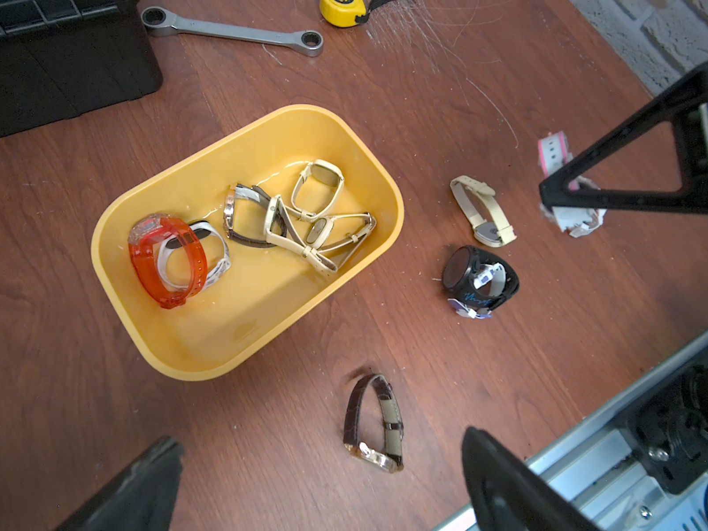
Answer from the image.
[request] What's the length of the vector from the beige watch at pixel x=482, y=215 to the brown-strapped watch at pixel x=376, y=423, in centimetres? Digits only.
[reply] 24.4
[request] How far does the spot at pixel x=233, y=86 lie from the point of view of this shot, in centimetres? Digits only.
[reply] 35.7
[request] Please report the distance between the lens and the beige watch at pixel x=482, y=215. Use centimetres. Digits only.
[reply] 36.0
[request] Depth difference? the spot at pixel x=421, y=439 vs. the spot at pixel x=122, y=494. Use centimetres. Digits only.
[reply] 21.6
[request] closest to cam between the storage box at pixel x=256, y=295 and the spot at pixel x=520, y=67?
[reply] storage box at pixel x=256, y=295
